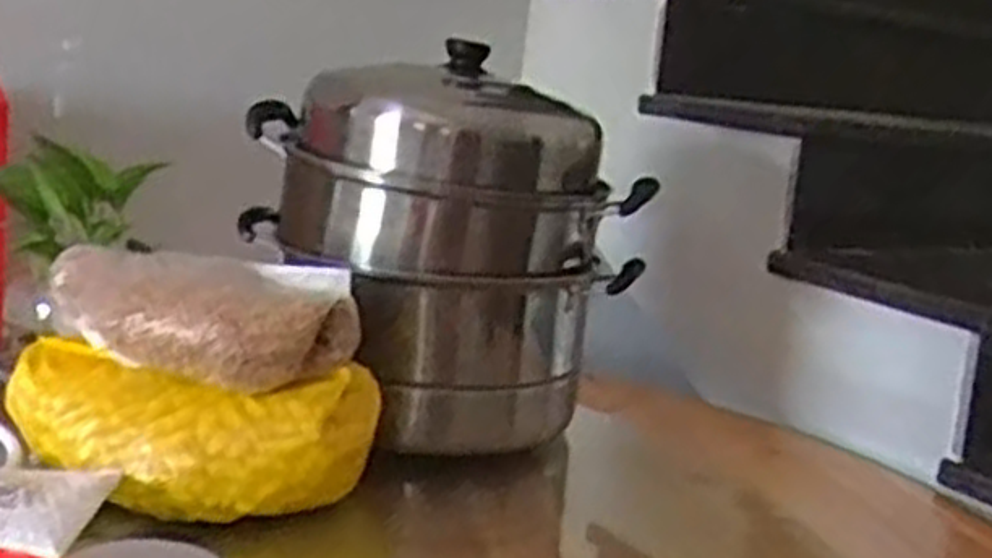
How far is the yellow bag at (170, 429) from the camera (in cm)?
84.9
